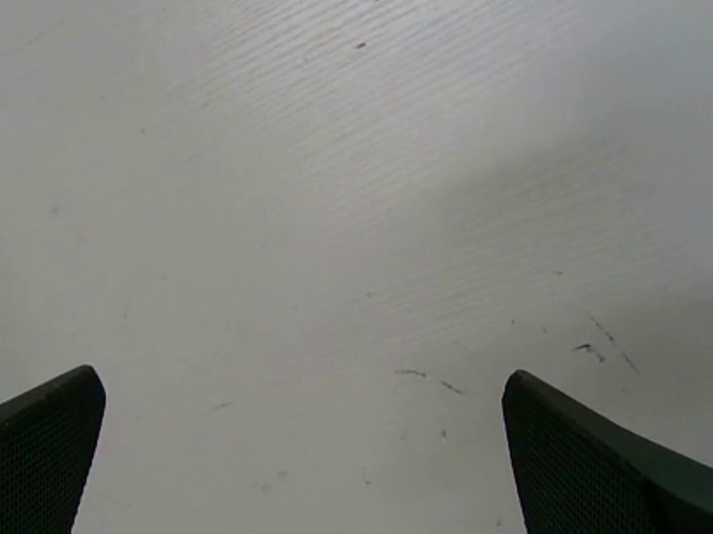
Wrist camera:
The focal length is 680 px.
1. Does the spot at pixel x=526, y=2 lie farther from the camera than the spot at pixel x=44, y=352?
[A] No [B] Yes
[A]
2. Which object has the greater depth, the spot at pixel x=0, y=19 or the spot at pixel x=498, y=288?
[A] the spot at pixel x=0, y=19 [B] the spot at pixel x=498, y=288
[A]
3. Report the depth value at the spot at pixel x=273, y=217.
[A] 34.7 centimeters [B] 21.9 centimeters
[A]
4. how far is it the spot at pixel x=146, y=299 to the spot at pixel x=0, y=19
[A] 17.3 centimeters [B] 7.9 centimeters
[A]
5. So how far away from us is the spot at pixel x=146, y=299 in this picture?
[A] 76.4 centimeters [B] 38.1 centimeters
[B]
6. Distance of the spot at pixel x=71, y=477 from the lens?
[A] 8.3 centimeters [B] 12.8 centimeters [C] 5.3 centimeters [D] 19.9 centimeters
[B]
